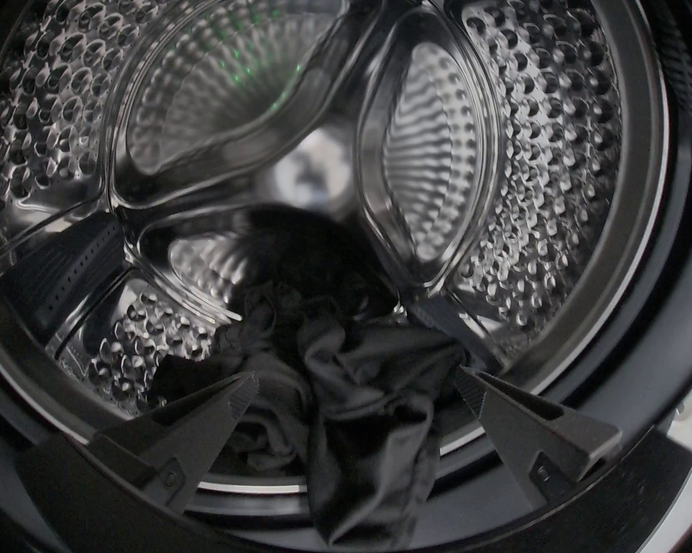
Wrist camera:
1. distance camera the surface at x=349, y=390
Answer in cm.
Roughly 16.7 cm
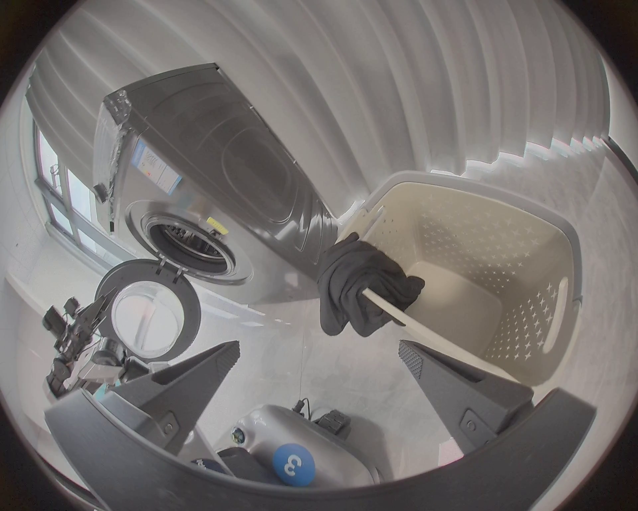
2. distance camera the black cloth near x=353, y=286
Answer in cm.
Roughly 24.7 cm
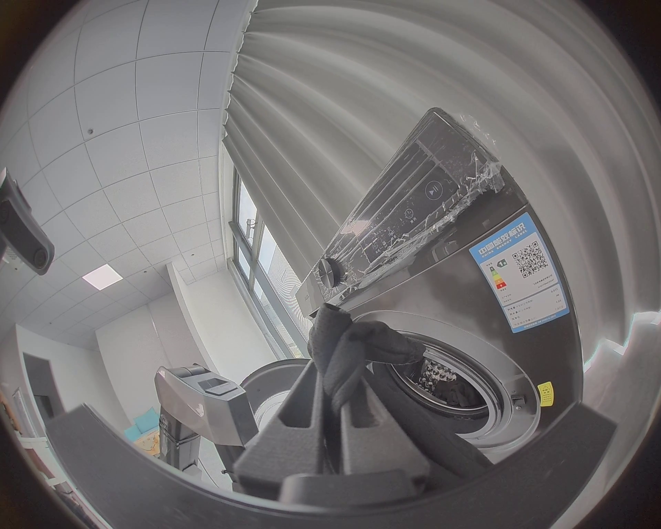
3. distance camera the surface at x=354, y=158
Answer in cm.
Roughly 71.8 cm
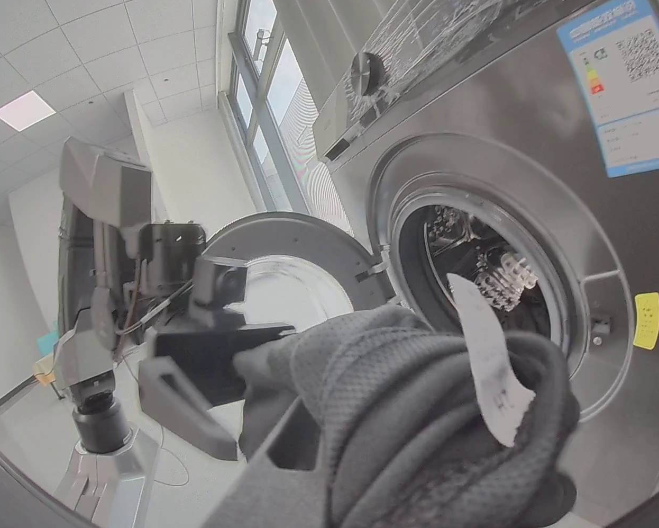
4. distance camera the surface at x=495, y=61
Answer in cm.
Roughly 15.7 cm
